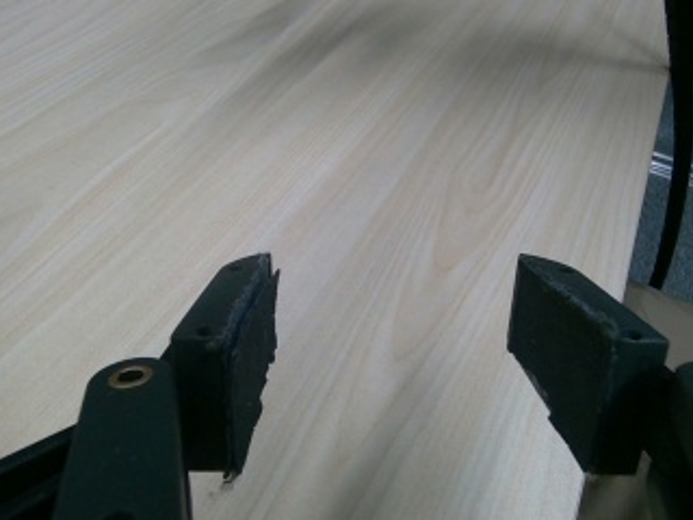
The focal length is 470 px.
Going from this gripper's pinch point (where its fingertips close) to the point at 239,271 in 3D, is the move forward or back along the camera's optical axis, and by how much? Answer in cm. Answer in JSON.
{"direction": "back", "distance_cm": 2.1}

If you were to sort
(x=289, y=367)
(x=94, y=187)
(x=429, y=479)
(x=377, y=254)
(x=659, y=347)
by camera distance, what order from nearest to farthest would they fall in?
(x=659, y=347) < (x=429, y=479) < (x=289, y=367) < (x=377, y=254) < (x=94, y=187)

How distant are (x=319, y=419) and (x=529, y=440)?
2.68 inches

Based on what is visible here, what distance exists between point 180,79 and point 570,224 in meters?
0.220

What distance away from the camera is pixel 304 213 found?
208 mm

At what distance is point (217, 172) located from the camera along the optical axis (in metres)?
0.222

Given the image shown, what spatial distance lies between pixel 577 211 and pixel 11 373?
232 millimetres

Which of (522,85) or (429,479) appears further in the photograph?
(522,85)

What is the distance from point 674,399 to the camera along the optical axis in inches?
2.57

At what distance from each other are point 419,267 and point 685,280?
103.5cm

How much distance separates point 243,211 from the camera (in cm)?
20.7

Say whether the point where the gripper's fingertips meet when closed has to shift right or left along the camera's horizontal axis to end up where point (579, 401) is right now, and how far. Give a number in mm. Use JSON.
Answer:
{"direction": "right", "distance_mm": 27}

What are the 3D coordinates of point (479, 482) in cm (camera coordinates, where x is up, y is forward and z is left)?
(-6.8, 14.2, -4.1)

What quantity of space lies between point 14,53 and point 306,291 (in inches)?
9.68

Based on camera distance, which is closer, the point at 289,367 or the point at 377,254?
the point at 289,367

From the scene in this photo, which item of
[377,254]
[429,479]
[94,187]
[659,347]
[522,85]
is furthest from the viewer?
[522,85]

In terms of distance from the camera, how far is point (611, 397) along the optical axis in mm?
70

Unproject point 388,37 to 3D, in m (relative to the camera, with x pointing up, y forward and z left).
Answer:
(0.142, 0.300, -0.027)

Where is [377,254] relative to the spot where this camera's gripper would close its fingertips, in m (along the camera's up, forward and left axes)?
(0.010, 0.081, -0.002)

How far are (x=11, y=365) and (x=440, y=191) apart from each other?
18.1cm

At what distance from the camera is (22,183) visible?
0.216m

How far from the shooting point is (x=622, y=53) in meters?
0.295

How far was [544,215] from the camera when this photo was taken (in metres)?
0.209

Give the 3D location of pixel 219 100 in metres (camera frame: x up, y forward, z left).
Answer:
(0.087, 0.256, 0.069)

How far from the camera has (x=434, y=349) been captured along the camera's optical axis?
169 mm

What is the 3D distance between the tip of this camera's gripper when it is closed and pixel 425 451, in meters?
0.064

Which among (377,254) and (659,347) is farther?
(377,254)
